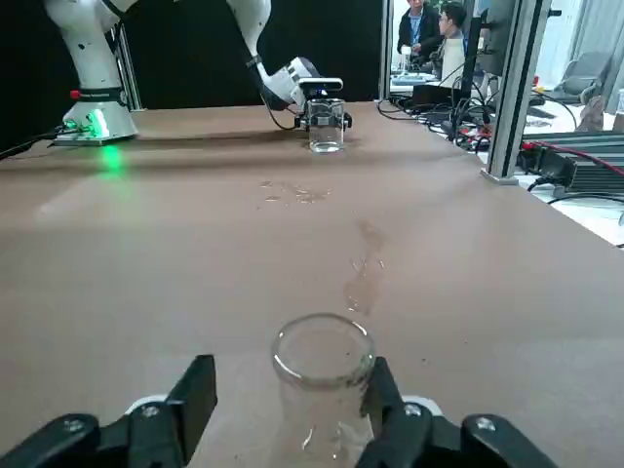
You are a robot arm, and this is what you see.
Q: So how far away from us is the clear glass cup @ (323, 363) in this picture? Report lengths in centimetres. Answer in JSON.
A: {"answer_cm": 16.0}
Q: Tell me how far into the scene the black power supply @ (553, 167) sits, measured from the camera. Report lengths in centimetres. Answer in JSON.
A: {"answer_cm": 70.7}
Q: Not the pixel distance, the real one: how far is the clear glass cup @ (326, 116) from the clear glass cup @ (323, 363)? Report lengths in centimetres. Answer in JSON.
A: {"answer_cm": 84.5}
